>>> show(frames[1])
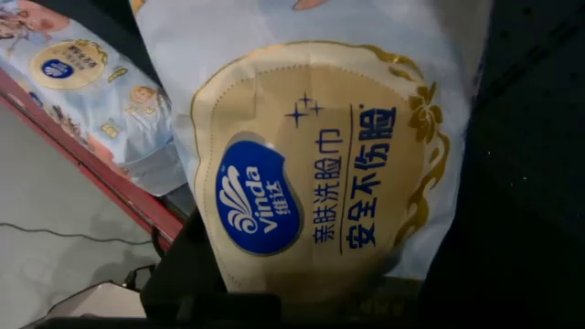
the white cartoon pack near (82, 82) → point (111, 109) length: 1.5 inches.
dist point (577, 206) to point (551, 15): 9.1 inches.
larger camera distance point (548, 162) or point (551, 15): Point (548, 162).
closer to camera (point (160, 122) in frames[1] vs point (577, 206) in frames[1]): Point (160, 122) in frames[1].
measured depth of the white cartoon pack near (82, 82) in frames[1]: 10.0 inches.
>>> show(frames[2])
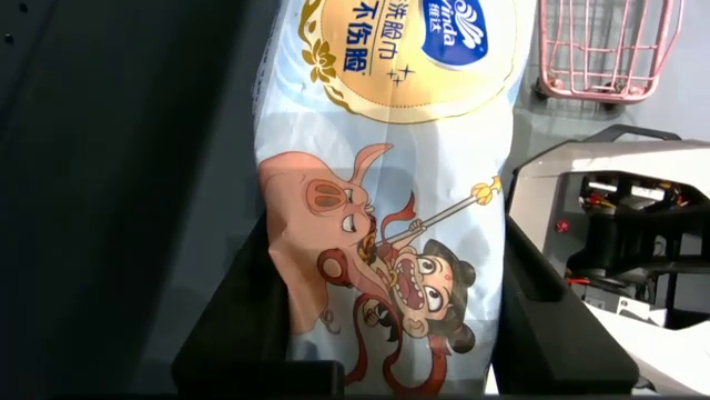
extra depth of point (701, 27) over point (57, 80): 28.3 inches.
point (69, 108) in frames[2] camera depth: 9.8 inches.
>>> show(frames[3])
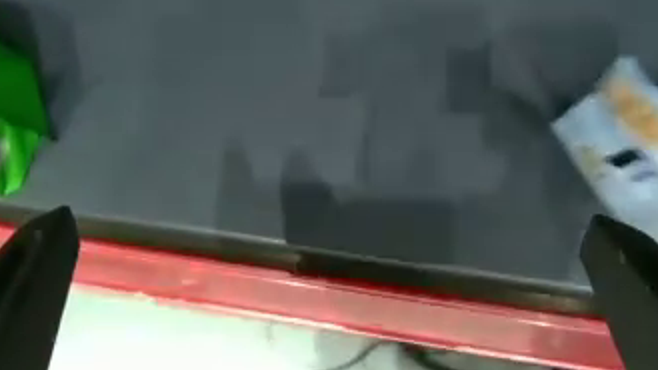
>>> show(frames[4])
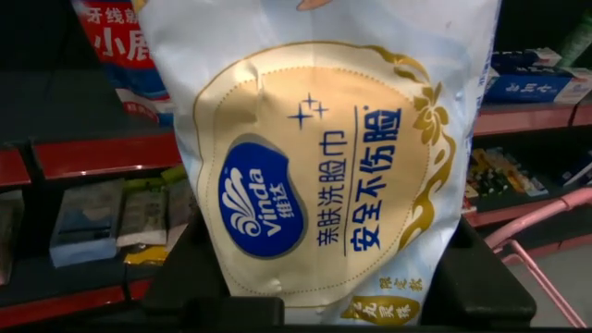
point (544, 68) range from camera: 20.7 inches.
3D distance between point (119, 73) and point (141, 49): 1.6 inches.
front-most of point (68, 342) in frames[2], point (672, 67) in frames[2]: Point (68, 342) in frames[2].
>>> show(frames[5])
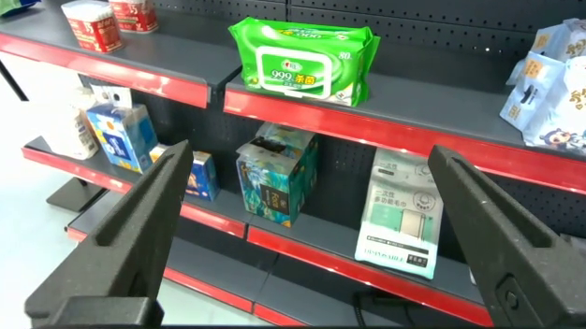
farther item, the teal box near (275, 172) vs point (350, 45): The teal box near (275, 172).
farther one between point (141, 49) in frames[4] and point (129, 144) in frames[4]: Point (129, 144) in frames[4].
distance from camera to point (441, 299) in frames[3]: 9.8 inches.
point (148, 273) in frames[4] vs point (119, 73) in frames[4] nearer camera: Point (119, 73) in frames[4].
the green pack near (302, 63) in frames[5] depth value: 17.2 inches.
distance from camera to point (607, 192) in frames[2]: 28.7 inches.
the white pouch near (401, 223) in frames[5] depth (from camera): 27.5 inches.
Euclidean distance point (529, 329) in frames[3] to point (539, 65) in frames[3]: 3.9 inches.
